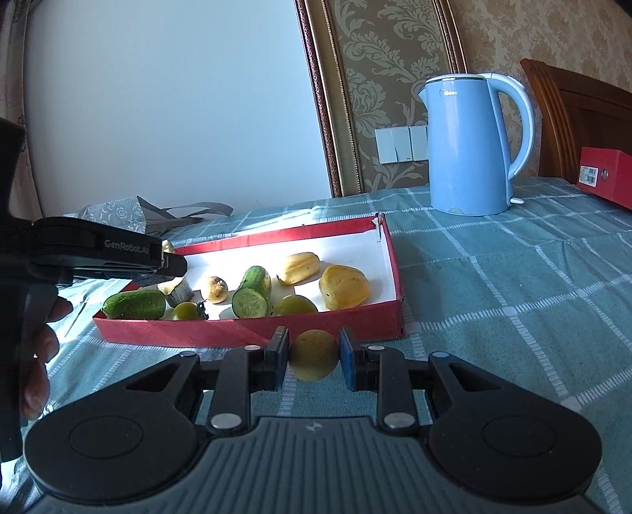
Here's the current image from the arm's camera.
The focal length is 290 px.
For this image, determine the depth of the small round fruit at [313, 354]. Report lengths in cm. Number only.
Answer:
11.6
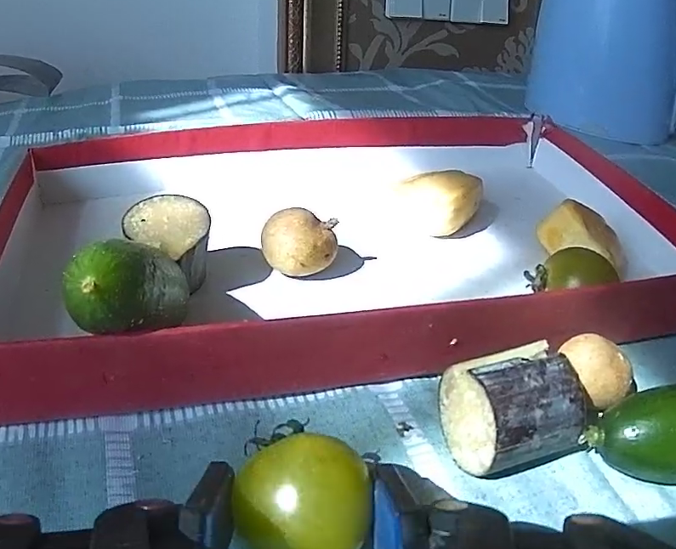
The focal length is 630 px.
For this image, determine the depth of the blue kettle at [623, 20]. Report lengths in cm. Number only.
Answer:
49.4
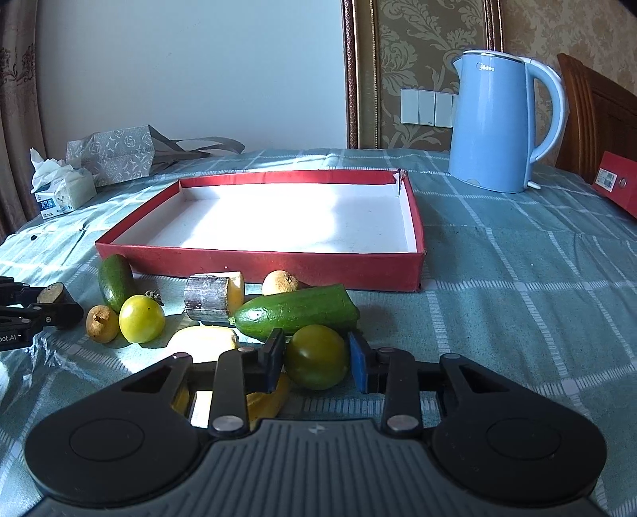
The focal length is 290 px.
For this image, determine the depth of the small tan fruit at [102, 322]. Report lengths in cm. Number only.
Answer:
17.3
